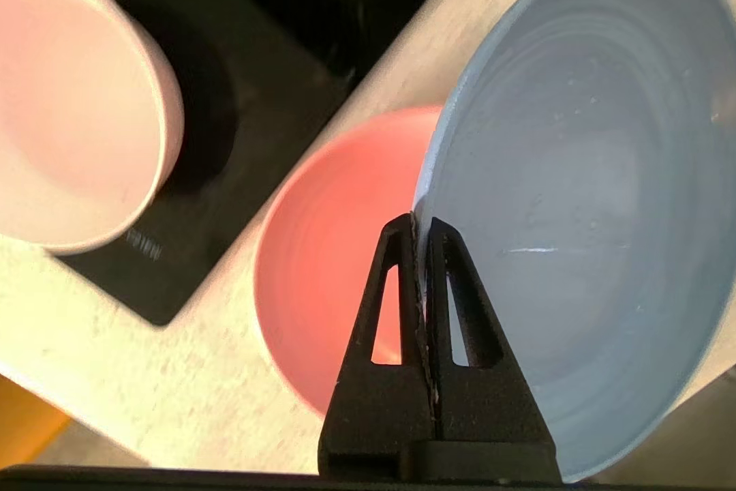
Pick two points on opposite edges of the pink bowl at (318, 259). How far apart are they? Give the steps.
True span: about 14.6 cm
Edges: (276, 363), (378, 116)
Span in the image = sqrt((378 - 276)^2 + (363 - 116)^2) = 267 px
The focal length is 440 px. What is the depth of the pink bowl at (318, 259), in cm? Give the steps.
Distance from the camera = focal length * true span / span in the image = 440 * 14.6 / 267 = 24.1 cm
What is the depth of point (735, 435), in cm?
56.7
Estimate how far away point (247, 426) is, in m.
0.303
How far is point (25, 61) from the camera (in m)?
0.216
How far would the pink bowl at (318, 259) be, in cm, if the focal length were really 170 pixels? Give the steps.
Distance from the camera = focal length * true span / span in the image = 170 * 14.6 / 267 = 9.3 cm
